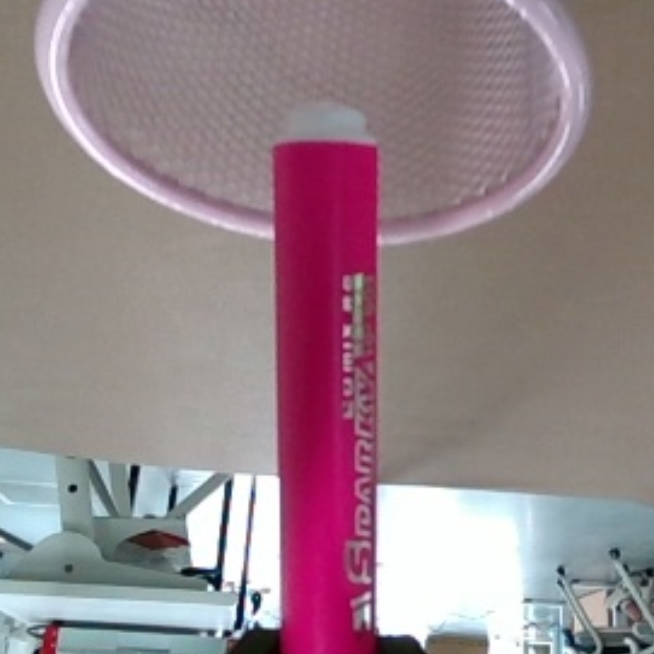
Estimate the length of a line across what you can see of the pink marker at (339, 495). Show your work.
Actual size ≈ 1.4 cm
Edge pixels: (281, 495), (375, 495)
Size in the image = 375 − 281 = 94 px
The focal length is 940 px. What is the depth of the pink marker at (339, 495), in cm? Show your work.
Depth = focal length × actual size ÷ size in the image = 940 × 1.4 ÷ 94 = 14.0 cm
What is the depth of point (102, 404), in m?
0.605
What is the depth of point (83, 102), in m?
0.159
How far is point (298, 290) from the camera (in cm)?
13.1
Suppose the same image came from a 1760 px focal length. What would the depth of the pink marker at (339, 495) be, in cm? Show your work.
Depth = focal length × actual size ÷ size in the image = 1760 × 1.4 ÷ 94 = 26.2 cm
